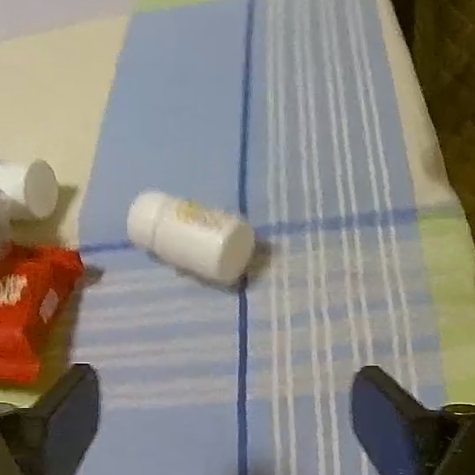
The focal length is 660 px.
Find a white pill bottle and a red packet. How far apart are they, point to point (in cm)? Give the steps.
White pill bottle: pixel (204, 241), depth ≈ 25.3 cm
Red packet: pixel (3, 333), depth ≈ 24.6 cm
Offset in the image plane ≈ 8.7 cm
Depth offset = 25.3 − 24.6 = 0.7 cm
Total distance = √(offset in the image plane² + depth offset²) = √(8.7² + 0.7²) = 8.7 cm
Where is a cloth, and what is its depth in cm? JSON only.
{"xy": [125, 23], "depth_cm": 39.0}
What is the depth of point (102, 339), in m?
0.26
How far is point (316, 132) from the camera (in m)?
0.31
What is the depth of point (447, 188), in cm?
27.4
